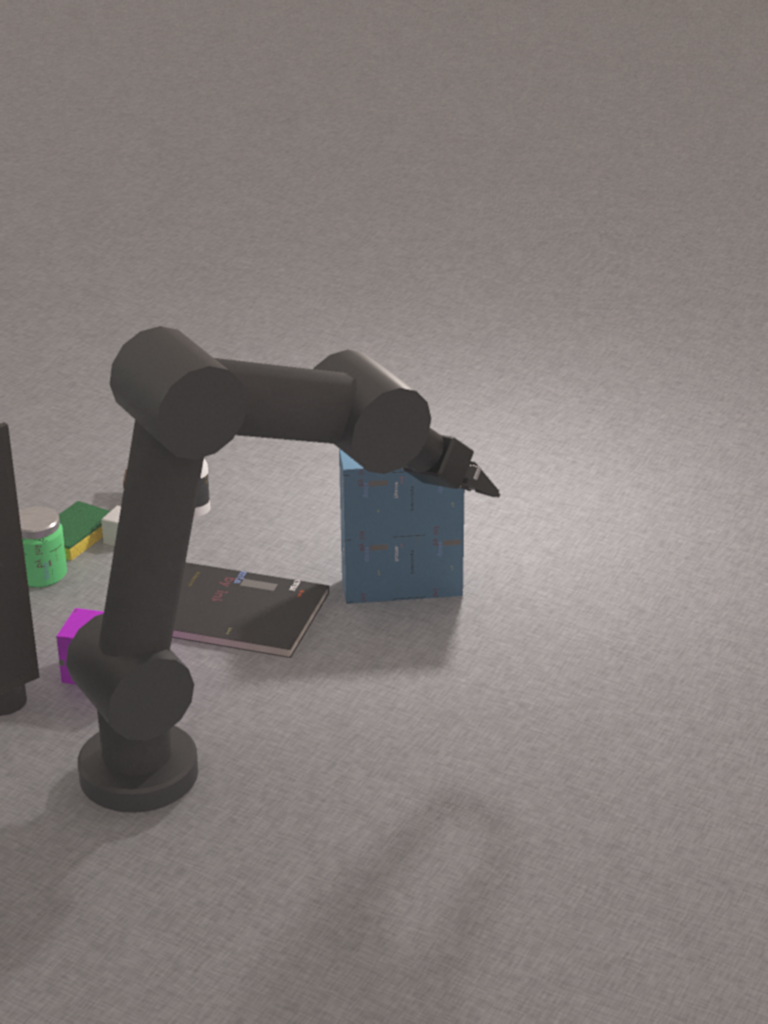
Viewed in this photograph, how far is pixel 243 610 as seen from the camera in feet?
8.421

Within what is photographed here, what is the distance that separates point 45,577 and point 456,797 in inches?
28.26

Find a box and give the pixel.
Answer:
(399, 536)

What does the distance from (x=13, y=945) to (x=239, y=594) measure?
2.266ft

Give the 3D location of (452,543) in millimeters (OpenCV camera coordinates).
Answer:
(93, 43, 2570)

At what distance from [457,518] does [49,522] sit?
22.09 inches

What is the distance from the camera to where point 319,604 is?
2594 millimetres

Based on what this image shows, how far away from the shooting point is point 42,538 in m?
2.605

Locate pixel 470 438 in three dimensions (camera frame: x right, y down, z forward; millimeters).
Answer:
(137, -116, 3004)

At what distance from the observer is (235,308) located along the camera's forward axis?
3.429 metres

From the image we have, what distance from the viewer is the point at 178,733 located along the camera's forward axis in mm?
2300

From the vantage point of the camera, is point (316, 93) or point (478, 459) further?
point (316, 93)

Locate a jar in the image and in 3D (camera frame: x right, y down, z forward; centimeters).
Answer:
[43, 546], at (-46.7, 4.7, 260.6)

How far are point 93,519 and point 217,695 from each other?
1.462 ft

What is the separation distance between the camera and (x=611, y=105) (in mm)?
4360

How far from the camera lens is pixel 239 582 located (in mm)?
2626

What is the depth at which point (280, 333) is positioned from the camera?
10.952ft

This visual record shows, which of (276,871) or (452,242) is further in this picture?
(452,242)

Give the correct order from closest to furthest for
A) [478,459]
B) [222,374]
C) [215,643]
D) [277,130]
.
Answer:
[222,374]
[215,643]
[478,459]
[277,130]
